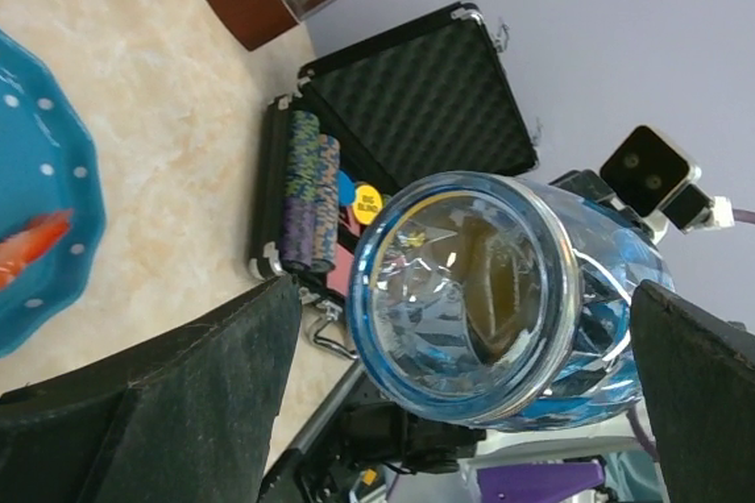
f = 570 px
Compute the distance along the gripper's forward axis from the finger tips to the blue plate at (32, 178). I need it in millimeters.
151
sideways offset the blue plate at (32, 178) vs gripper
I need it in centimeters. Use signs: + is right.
-25.3
